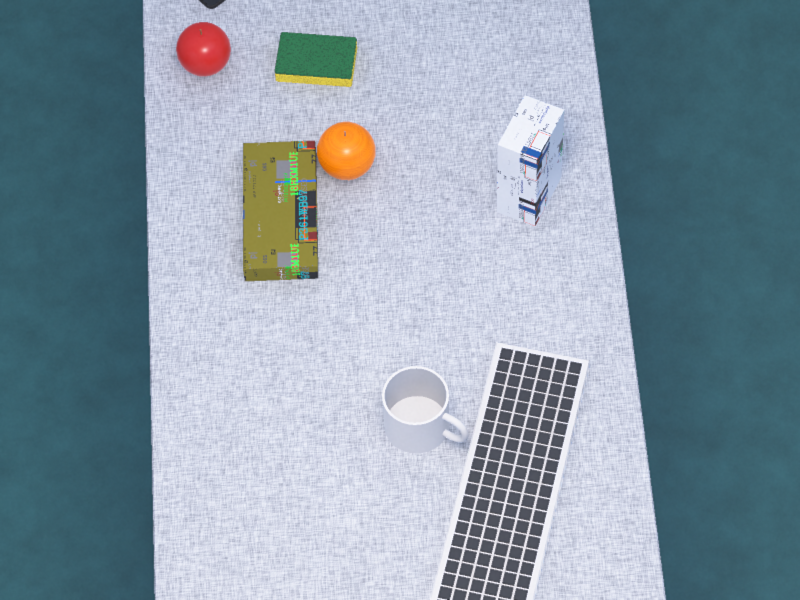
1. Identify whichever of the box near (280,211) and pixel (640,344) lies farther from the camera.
Pixel (640,344)
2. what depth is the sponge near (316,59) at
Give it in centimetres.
379 centimeters
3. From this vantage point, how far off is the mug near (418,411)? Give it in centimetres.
352 centimeters
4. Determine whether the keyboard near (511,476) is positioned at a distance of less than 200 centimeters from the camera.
No
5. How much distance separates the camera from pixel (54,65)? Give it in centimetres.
484 centimeters
